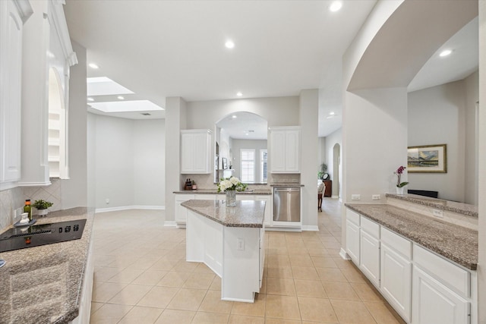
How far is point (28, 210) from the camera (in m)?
2.016
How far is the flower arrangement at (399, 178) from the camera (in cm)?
298.8
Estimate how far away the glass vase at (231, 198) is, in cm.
290.9
